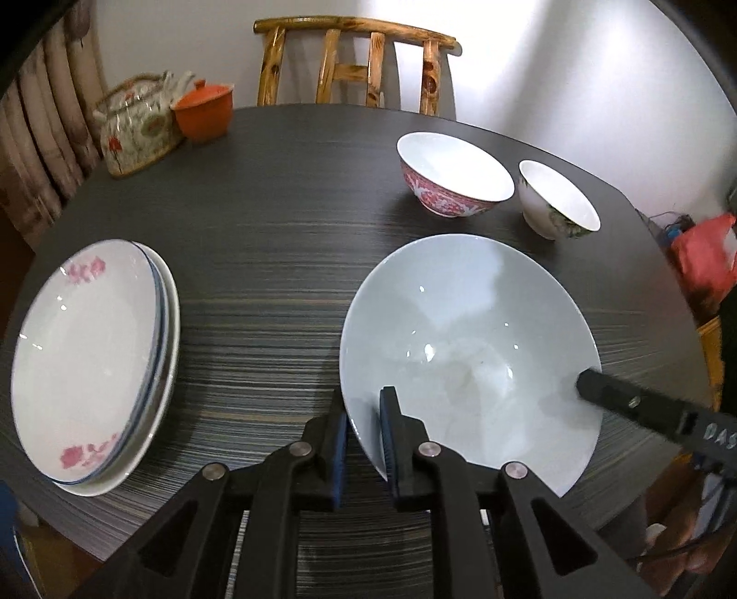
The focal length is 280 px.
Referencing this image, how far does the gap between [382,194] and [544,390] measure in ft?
0.706

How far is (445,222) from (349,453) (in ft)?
0.680

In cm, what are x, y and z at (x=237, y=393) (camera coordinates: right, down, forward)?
(-7.3, 4.4, 15.0)

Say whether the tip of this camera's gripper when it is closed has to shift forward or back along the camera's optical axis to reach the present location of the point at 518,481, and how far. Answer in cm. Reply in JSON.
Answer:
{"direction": "back", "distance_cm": 7.1}

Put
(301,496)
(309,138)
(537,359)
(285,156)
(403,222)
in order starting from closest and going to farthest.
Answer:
1. (301,496)
2. (537,359)
3. (403,222)
4. (285,156)
5. (309,138)

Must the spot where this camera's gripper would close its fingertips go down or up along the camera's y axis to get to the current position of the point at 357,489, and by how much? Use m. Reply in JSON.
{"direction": "down", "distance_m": 0.058}

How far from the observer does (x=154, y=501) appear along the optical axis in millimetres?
107

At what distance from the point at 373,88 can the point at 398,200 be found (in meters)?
0.382

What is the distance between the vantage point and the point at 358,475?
0.137 meters

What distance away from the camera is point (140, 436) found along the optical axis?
0.099m

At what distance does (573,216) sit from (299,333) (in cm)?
31.9

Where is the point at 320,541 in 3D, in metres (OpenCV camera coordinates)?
(-0.023, 0.119, 0.116)

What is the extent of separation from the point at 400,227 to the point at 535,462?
0.201 meters

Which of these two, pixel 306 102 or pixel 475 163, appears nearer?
pixel 475 163

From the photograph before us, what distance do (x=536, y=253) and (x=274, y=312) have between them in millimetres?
250

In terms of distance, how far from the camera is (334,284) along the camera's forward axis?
194 millimetres

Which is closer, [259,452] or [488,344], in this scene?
[259,452]

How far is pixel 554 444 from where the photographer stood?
12.4 cm

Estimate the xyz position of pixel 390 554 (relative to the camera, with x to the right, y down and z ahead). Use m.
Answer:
(0.015, 0.130, 0.116)

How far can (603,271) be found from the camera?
25.6 cm

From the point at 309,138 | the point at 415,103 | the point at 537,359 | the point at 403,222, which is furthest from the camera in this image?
the point at 415,103

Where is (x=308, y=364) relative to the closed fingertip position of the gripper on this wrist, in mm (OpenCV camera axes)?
(-33, -8, 34)

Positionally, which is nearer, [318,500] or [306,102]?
[318,500]

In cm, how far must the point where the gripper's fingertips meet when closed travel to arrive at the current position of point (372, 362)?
1.5

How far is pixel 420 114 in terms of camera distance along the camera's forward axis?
38.1 centimetres

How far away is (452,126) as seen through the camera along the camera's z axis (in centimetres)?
37.6

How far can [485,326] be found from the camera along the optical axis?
0.560 ft
